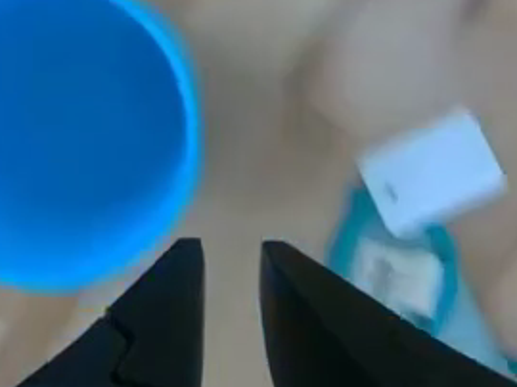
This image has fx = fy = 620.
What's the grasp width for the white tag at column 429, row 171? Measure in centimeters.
5 cm

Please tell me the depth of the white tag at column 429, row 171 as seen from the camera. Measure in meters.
0.27 m

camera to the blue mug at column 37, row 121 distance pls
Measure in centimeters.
27 cm

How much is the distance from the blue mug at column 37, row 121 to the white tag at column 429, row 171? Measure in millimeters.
171 mm

